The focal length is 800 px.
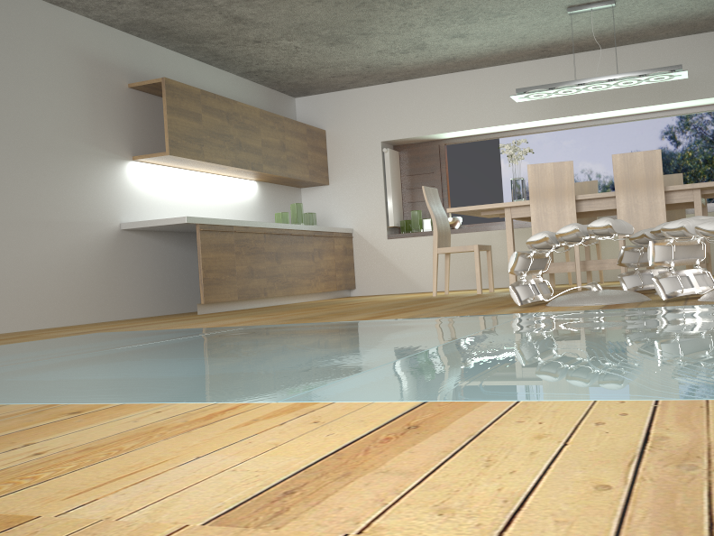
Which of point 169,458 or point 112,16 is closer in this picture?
point 169,458

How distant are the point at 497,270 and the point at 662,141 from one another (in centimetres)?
225

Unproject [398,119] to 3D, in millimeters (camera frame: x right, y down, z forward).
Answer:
(487, -1718, 9227)

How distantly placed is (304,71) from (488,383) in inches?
294

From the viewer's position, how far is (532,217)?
630 centimetres

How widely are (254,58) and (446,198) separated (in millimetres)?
2836

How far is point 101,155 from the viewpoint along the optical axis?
6.58 meters

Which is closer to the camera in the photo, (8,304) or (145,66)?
(8,304)

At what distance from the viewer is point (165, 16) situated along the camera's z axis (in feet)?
21.6

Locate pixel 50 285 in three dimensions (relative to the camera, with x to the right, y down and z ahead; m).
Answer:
(-2.25, 0.13, 5.99)

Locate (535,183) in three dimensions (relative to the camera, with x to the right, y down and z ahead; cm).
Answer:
(141, -67, 624)

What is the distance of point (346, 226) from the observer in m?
9.51

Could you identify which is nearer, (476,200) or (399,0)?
(399,0)

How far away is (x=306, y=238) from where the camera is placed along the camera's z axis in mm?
8408

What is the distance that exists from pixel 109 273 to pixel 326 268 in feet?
9.13

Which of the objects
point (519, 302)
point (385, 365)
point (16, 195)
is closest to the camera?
point (385, 365)

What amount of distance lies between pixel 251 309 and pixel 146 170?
5.03 ft

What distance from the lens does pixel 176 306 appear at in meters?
7.35

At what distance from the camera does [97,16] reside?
6.51 metres

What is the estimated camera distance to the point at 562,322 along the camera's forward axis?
2935mm

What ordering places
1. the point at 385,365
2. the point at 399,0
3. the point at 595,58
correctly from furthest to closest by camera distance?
the point at 595,58, the point at 399,0, the point at 385,365

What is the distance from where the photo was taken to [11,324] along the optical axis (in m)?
5.65

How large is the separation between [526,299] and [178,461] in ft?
10.9
